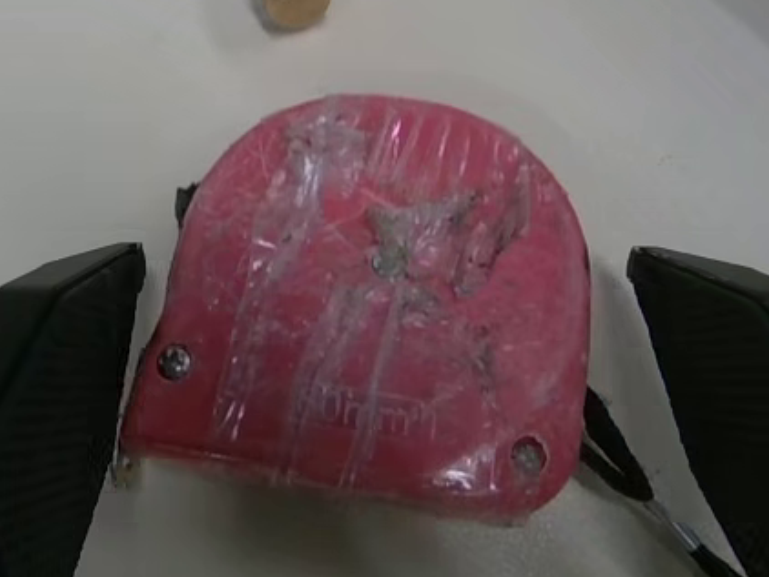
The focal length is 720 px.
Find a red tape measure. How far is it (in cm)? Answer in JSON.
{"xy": [369, 293], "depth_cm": 8.5}
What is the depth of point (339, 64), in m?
0.121
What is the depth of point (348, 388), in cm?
8.0
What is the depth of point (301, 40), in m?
0.123
